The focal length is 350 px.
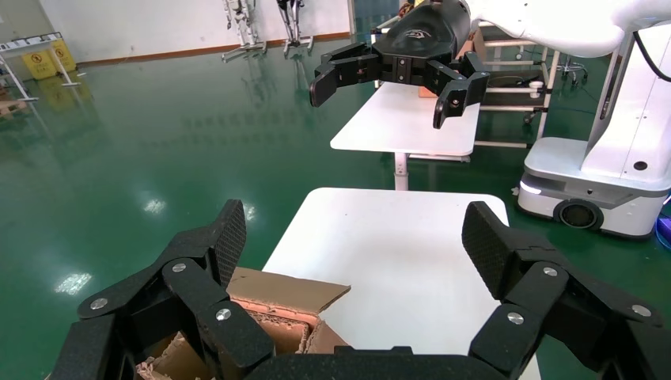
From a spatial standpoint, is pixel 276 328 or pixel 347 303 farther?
pixel 347 303

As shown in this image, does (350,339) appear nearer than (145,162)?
Yes

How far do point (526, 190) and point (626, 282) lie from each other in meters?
0.567

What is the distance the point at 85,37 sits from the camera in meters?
7.075

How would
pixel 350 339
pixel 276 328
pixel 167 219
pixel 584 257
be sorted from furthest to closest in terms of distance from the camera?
pixel 167 219 > pixel 584 257 > pixel 350 339 > pixel 276 328

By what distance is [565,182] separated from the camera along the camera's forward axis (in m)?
1.646

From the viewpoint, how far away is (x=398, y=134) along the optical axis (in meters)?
1.481

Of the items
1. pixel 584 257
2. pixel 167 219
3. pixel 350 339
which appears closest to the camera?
pixel 350 339

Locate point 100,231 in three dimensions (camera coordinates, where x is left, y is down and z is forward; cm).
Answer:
(167.3, 26.6, 242.7)

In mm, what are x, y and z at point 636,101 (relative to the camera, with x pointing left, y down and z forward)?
(-1216, -374, 1381)

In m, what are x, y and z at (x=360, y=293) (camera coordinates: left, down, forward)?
(-0.055, 0.226, 0.784)

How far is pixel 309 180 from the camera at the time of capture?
2769 millimetres

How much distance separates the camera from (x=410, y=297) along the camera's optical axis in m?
0.772

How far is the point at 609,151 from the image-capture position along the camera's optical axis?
1.516 m

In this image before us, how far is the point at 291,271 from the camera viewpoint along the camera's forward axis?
0.839 meters

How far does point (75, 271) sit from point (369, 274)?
2.135 metres

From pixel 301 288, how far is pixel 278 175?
96.96 inches

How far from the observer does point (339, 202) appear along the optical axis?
1056 millimetres

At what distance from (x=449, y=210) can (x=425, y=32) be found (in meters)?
0.706

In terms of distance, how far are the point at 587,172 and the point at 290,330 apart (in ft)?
5.694

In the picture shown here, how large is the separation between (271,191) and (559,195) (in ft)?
6.152

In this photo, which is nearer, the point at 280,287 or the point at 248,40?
the point at 280,287

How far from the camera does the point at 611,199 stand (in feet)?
5.228
